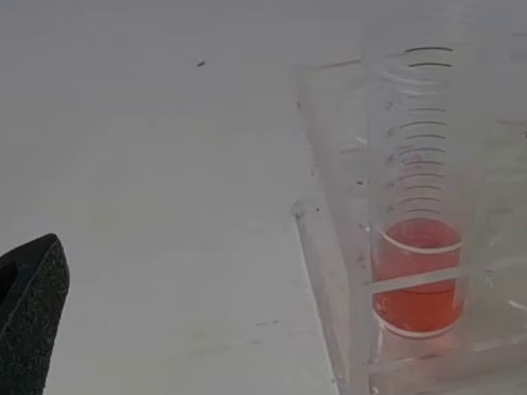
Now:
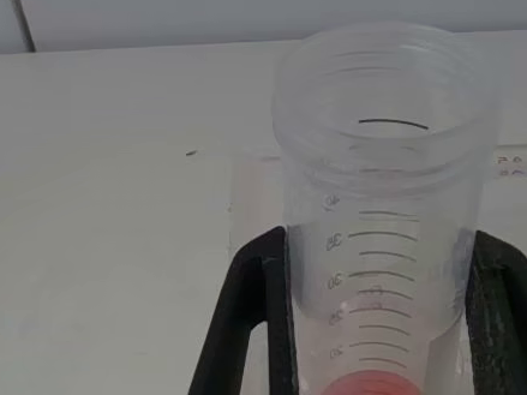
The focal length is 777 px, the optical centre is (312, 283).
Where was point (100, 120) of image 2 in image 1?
[115, 42]
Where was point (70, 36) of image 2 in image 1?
out of view
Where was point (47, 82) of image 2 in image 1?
[56, 12]
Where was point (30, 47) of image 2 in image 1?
out of view
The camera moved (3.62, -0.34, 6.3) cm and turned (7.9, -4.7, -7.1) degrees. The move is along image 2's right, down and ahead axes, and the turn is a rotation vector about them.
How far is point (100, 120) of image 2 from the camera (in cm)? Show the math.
Match in image 1: (115, 42)
Lens distortion: small
Without the rotation = (115, 42) rotated by (-7.9, 4.7, 7.1) degrees = (210, 141)
Disparity in x = 210 - 100 = 110 px
Pixels from centre = 210 - 312 = -102 px
Depth = (focal length × move right - pixels from centre × move ahead) / disparity = (777 × 3.62 - (-102) × 6.3) / 110 = (2812.74 - (-642.6)) / 110 = 3455.34 / 110 = 31.4 cm
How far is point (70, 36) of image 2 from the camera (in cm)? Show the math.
Match in image 1: out of view, so can't triangulate
Depth by eye ≈ 34.9 cm
